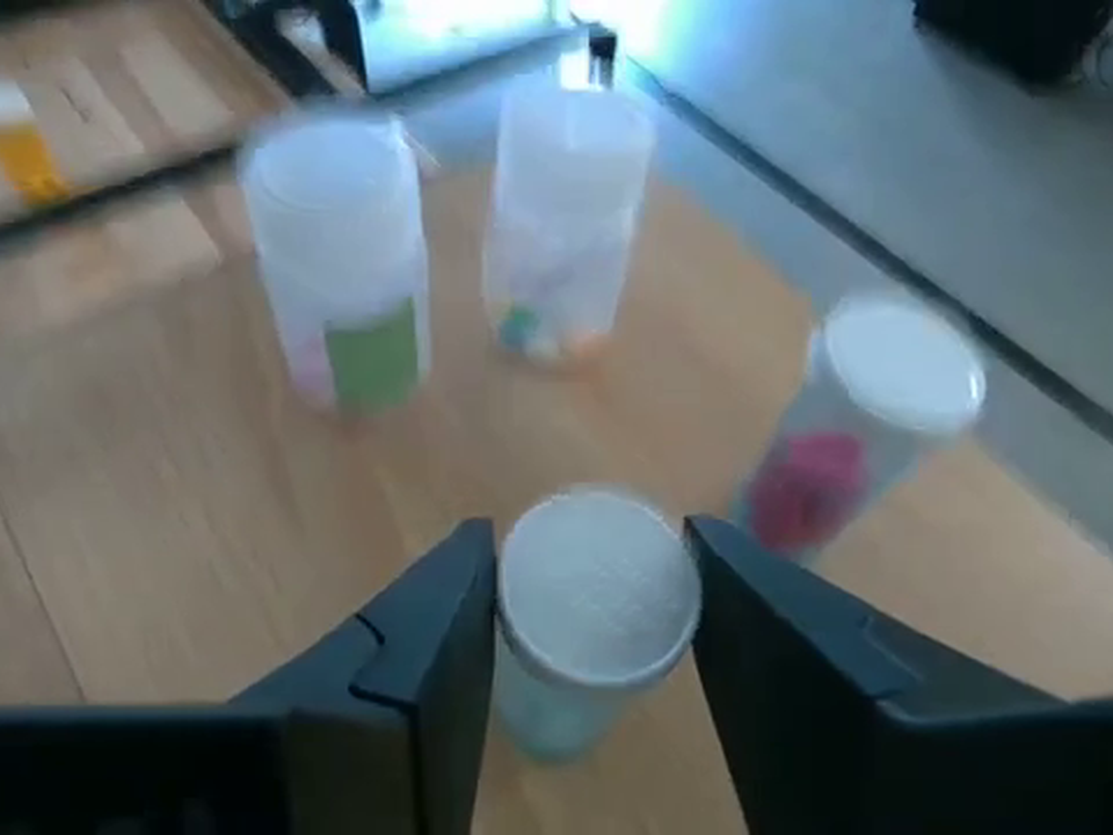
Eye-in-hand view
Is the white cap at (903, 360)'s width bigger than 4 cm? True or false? false
